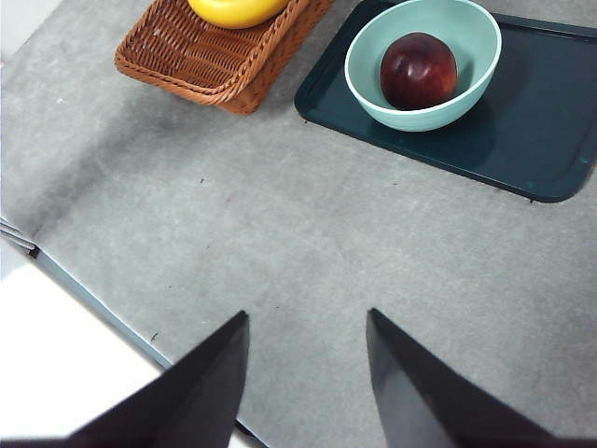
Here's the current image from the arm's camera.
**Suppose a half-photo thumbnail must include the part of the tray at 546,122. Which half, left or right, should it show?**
right

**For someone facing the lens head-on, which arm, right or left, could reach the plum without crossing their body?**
left

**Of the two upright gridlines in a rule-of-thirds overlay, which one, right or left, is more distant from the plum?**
left

